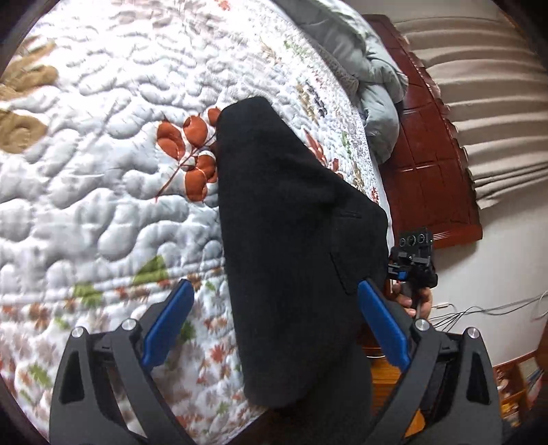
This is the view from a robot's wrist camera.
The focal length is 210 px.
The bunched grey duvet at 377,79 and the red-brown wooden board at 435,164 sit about 0.582 meters from each other.
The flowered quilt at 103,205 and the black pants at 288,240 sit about 0.131 meters from each other.
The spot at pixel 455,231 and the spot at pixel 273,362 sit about 1.247 meters from each other.
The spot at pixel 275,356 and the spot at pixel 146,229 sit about 0.127 meters from each other.
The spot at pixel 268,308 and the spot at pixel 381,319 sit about 0.081 meters from each other.
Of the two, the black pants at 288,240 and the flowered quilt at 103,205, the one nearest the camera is the flowered quilt.
